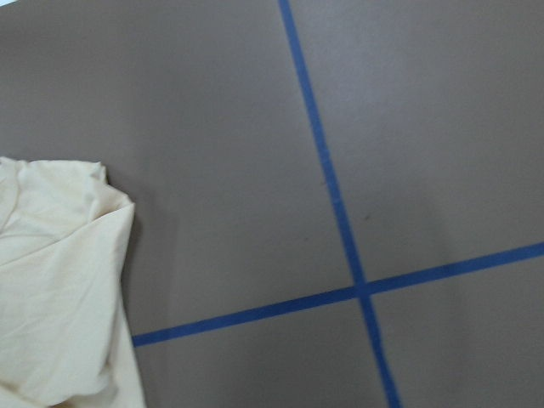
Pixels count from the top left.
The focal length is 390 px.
From this vantage point, how far off is the point at column 197, row 113 in cm? Approx. 38cm.
Estimate how far from the lens the point at column 433, row 187 is. Use cm. Approx. 33cm.
please estimate depth for the point at column 334, row 342
Use cm. Approx. 32cm.
Looking at this photo, is the point at column 422, row 394 or the point at column 193, row 241 farther from where the picture was taken? The point at column 193, row 241.
How far into the scene is the point at column 152, row 239, counting from the camera in cm? Approx. 36cm.
Where along the depth axis is the point at column 419, row 198, counting from the camera in cm? Approx. 33cm.
How far is the point at column 419, row 198 to the point at column 422, row 394 in cm? Approx. 15cm.
